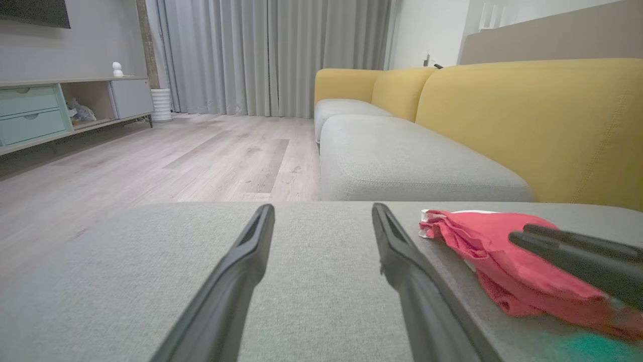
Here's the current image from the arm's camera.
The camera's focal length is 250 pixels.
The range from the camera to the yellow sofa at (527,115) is 74.8 cm.
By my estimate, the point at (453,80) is 119.3 cm from the camera.
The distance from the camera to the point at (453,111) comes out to 116.0 cm.
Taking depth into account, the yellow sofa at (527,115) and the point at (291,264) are 89.0 cm apart.
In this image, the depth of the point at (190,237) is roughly 31.4 cm.
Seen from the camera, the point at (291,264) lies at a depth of 26.5 cm.
